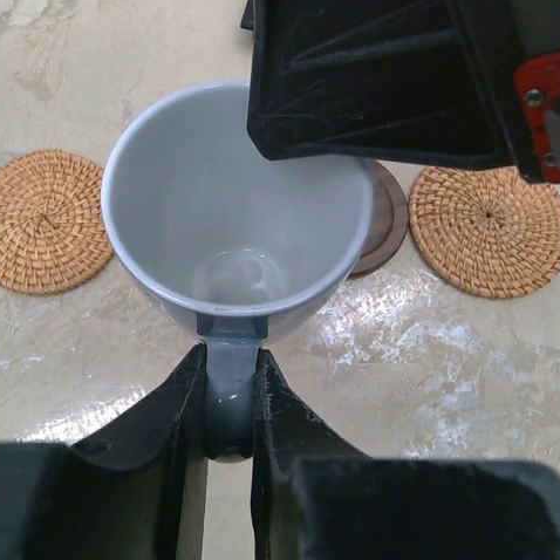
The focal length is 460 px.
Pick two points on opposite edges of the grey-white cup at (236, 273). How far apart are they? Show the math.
Actual span ≈ 5.9 cm
Edges: (102, 199), (310, 314)
Apparent span = √((310 - 102)² + (314 - 199)²) = 238 px
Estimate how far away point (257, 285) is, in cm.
16.2
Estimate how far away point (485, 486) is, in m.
0.031
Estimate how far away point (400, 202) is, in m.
0.296
